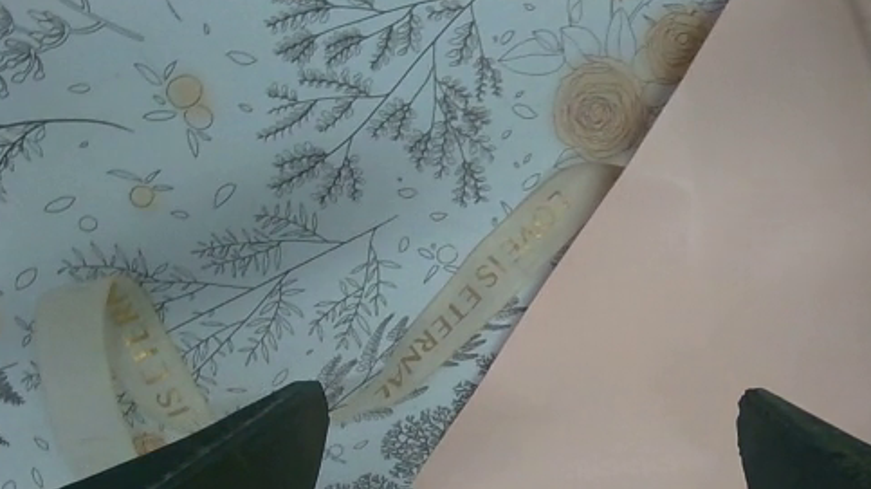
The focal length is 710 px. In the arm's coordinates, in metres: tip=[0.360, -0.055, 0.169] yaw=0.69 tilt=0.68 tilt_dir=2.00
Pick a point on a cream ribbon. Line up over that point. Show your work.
Cream ribbon: at (103, 340)
Where the gripper would land: (462, 279)
Error right in the picture ≈ -0.131 m
Error up in the picture ≈ -0.015 m
Picture right, in the arm's axes = (cos(yaw), sin(yaw)) = (cos(0.69), sin(0.69)) = (0.771, 0.637)
Picture up, in the arm's axes = (-sin(yaw), cos(yaw)) = (-0.637, 0.771)
Move = error right × picture right + error up × picture up = -0.131 × (0.771, 0.637) + (-0.015) × (-0.637, 0.771) = (-0.091, -0.095) m
New position = tip + move = (0.360, -0.055) + (-0.091, -0.095) = (0.269, -0.150) m
Length of the move = √((-0.091)² + (-0.095)²) = 0.132 m
Lined up before moving (within 0.02 m)? 0.132 ≥ 0.02, so no
